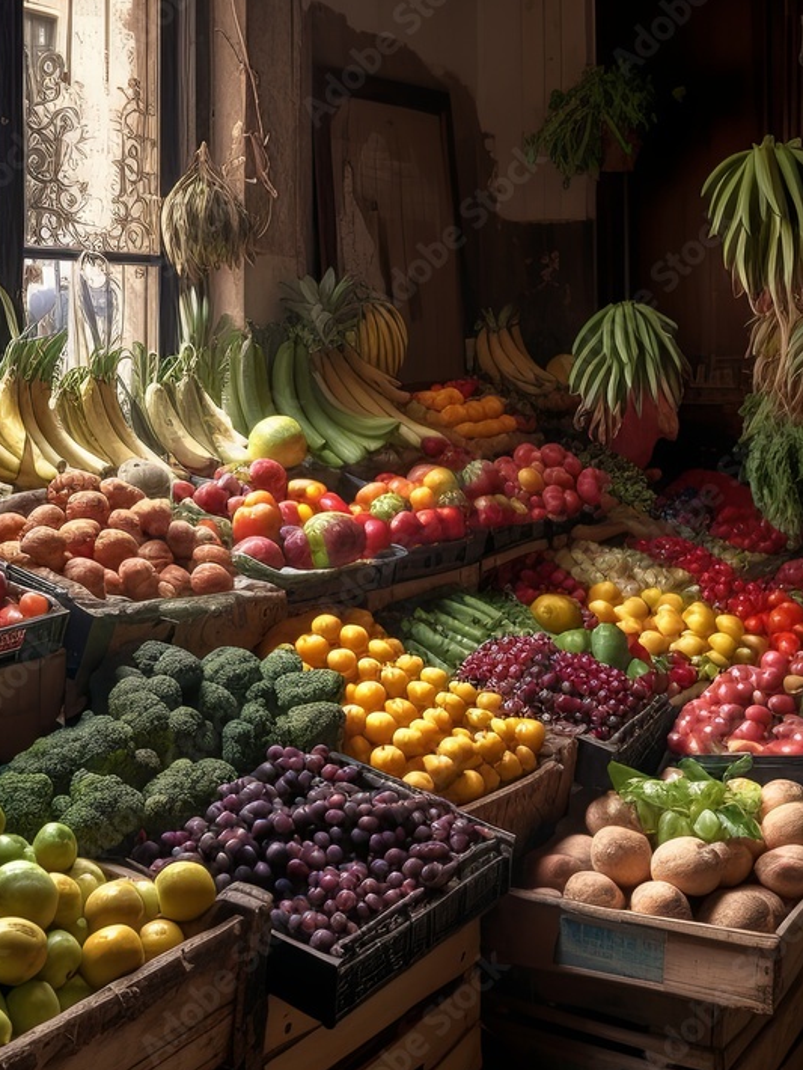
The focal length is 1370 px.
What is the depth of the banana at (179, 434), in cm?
437.1
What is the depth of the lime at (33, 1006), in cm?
197.0
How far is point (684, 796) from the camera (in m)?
3.068
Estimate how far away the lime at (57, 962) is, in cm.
205.7
